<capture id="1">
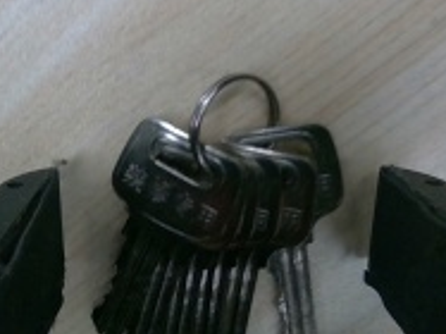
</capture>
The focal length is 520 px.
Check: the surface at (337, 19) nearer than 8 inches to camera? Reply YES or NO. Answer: YES.
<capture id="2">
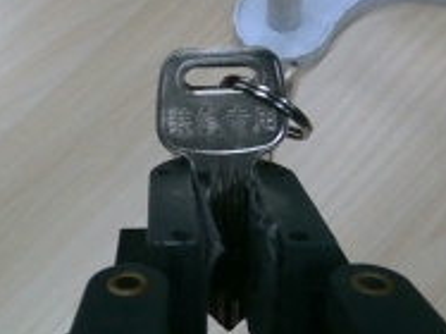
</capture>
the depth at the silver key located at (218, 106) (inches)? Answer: 4.6 inches.
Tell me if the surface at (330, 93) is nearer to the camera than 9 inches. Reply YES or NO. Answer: NO.
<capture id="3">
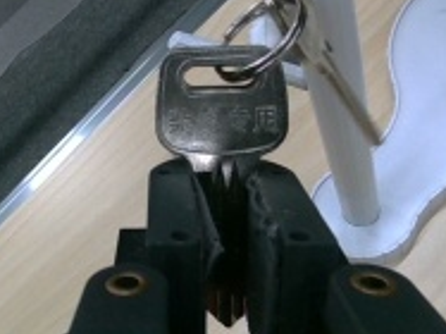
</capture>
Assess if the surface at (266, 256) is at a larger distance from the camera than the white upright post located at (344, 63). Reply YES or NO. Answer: NO.
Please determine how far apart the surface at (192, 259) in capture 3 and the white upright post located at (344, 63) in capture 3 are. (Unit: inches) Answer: 4.5 inches.
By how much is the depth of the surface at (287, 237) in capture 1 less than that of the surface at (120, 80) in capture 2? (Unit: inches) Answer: 8.4 inches.
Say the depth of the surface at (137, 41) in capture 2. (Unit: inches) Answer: 13.0 inches.
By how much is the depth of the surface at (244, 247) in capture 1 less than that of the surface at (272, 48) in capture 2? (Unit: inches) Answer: 7.8 inches.
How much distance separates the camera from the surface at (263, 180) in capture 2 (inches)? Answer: 4.1 inches.
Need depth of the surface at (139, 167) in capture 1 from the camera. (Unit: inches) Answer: 4.2 inches.
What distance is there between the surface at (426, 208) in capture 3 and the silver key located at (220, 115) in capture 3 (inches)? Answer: 8.5 inches.
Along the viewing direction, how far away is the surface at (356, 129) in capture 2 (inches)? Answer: 12.0 inches.
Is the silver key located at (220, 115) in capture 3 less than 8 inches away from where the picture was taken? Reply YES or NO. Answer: YES.
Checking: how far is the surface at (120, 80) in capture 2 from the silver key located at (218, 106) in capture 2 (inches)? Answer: 8.6 inches.
